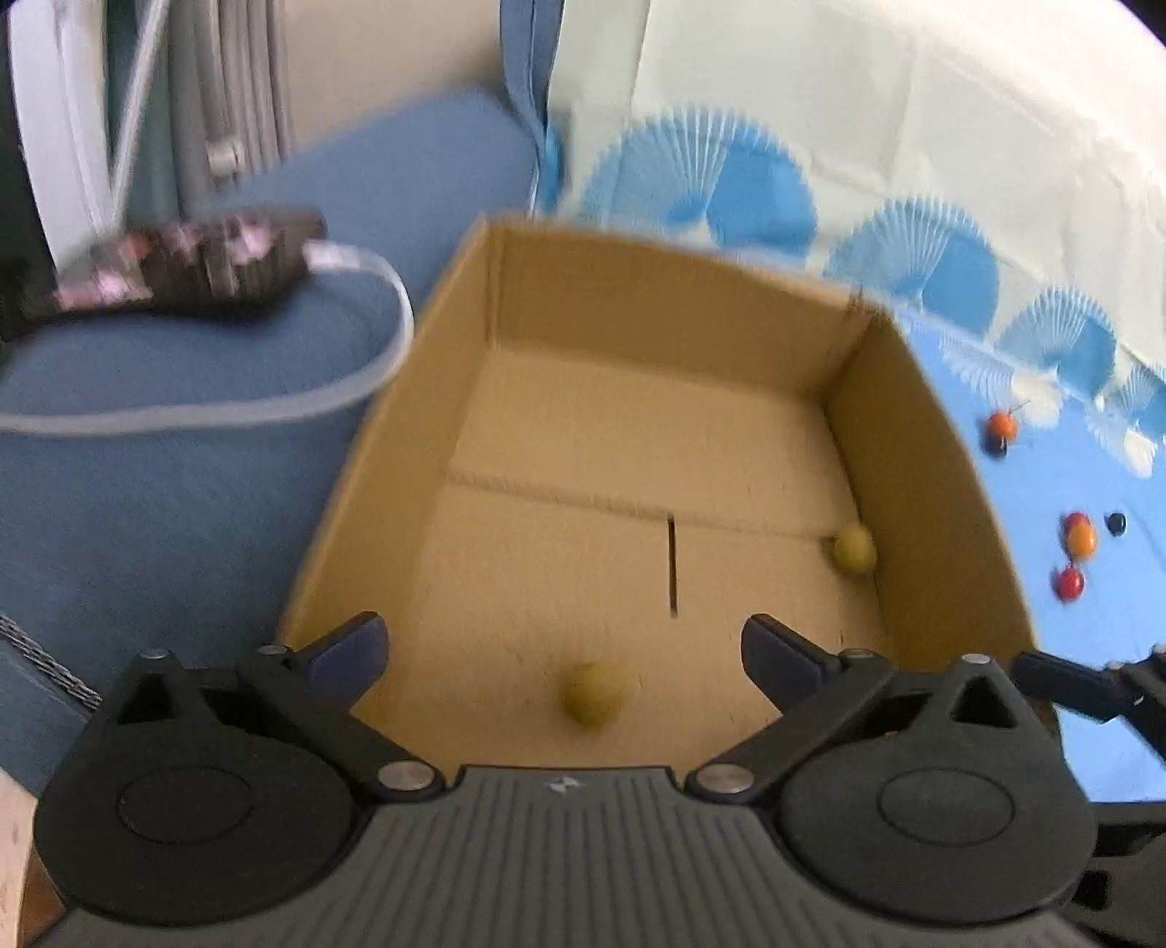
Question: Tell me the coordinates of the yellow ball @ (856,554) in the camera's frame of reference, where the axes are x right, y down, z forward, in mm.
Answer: (170, 40, 287)

